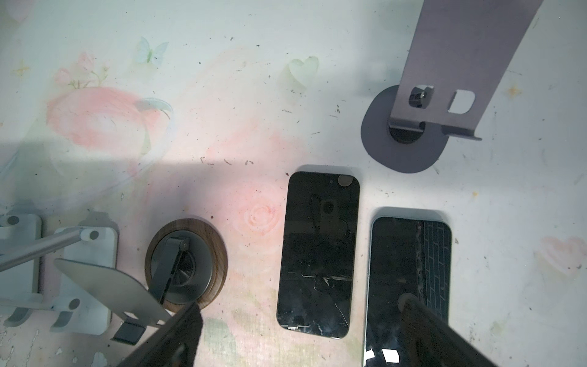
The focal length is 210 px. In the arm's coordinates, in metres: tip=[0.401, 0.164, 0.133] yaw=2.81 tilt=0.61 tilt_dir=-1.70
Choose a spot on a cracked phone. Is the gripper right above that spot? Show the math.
Cracked phone: at (317, 254)
Where the gripper would land: (312, 260)
Offset right in the picture ~ 0.004 m
Offset up in the picture ~ 0.006 m
Picture right, in the arm's axes = (cos(yaw), sin(yaw)) = (cos(2.81), sin(2.81)) = (-0.946, 0.326)
Picture up, in the arm's axes = (-sin(yaw), cos(yaw)) = (-0.326, -0.946)
Move = offset right * picture right + offset up * picture up = 0.004 * (-0.946, 0.326) + 0.006 * (-0.326, -0.946) = (-0.006, -0.004) m
Goal = tip + move = (0.401, 0.164) + (-0.006, -0.004) = (0.395, 0.160) m
Distance to move = sqrt((-0.006)**2 + (-0.004)**2) = 0.007 m
Lined up (within 0.02 m)? 0.007 < 0.02, so yes
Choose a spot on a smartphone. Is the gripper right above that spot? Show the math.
Smartphone: at (413, 269)
Where the gripper would land: (312, 260)
Offset right in the picture ~ 0.095 m
Offset up in the picture ~ -0.004 m
Picture right, in the arm's axes = (cos(yaw), sin(yaw)) = (cos(2.81), sin(2.81)) = (-0.946, 0.326)
Picture up, in the arm's axes = (-sin(yaw), cos(yaw)) = (-0.326, -0.946)
Move = offset right * picture right + offset up * picture up = 0.095 * (-0.946, 0.326) + (-0.004) * (-0.326, -0.946) = (-0.089, 0.035) m
Goal = tip + move = (0.401, 0.164) + (-0.089, 0.035) = (0.312, 0.199) m
Distance to move = sqrt((-0.089)**2 + 0.035**2) = 0.096 m
Lined up (within 0.02 m)? 0.096 >= 0.02, so no
